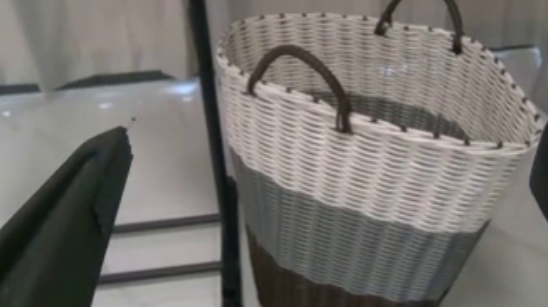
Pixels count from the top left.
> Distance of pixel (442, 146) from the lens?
I'd say 58.5 cm.
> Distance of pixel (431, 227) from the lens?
I'd say 66.9 cm.
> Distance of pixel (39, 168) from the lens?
I'd say 137.9 cm.
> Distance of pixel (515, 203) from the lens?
I'd say 116.2 cm.
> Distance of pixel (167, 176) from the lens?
I'd say 133.0 cm.
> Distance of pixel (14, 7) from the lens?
I'd say 156.4 cm.
